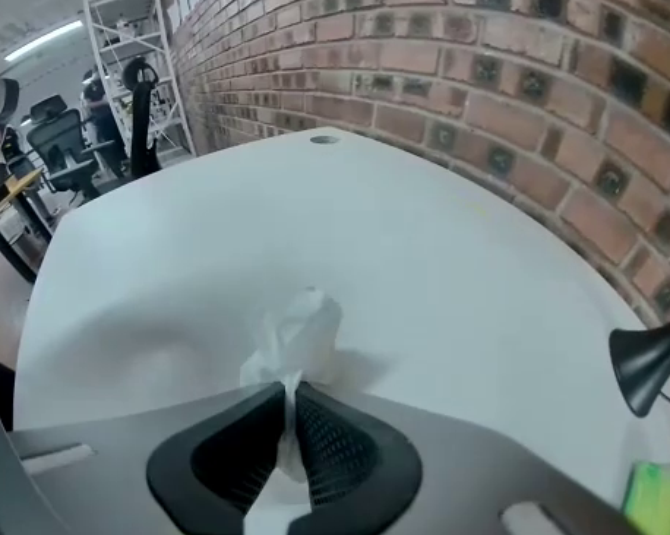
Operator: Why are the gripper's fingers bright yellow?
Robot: They are black, not yellow.
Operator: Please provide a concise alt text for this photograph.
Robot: A gripper with black fingers holds a crumpled white tissue above a white table beside a brick wall.
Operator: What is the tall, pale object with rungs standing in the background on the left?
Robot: It appears to be a ladder or a ladder-like metal frame.
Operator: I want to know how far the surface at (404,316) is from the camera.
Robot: 0.150 metres
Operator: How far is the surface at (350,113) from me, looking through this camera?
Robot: 0.447 metres
